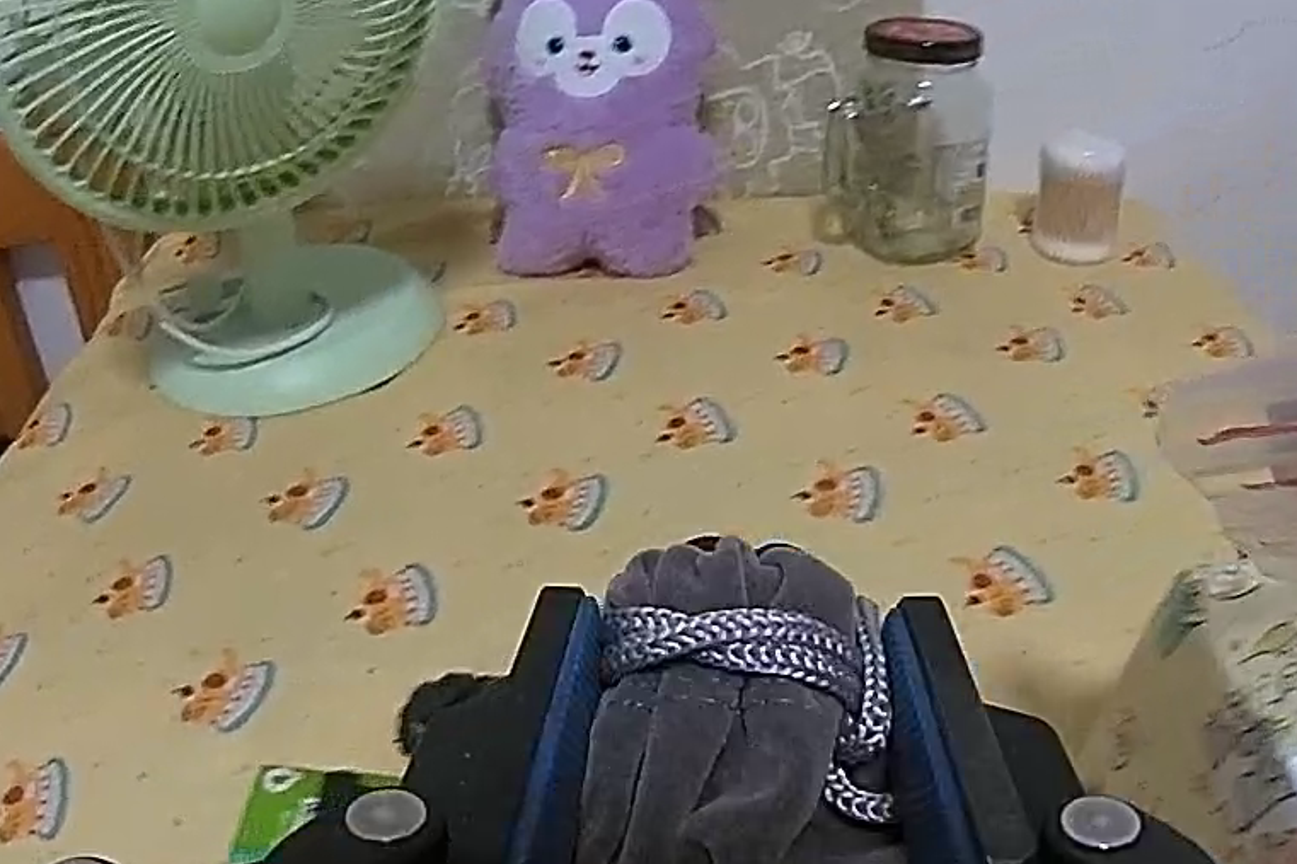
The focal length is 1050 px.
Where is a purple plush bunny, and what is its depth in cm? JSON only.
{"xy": [597, 104], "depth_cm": 58.1}
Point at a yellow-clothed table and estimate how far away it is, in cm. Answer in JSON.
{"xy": [551, 454], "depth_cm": 46.6}
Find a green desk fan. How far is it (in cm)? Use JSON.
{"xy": [219, 45], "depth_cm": 36.5}
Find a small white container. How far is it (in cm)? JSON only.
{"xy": [1083, 198], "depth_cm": 62.1}
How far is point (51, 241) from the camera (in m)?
0.648
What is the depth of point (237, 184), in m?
0.416
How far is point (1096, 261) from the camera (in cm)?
63.9
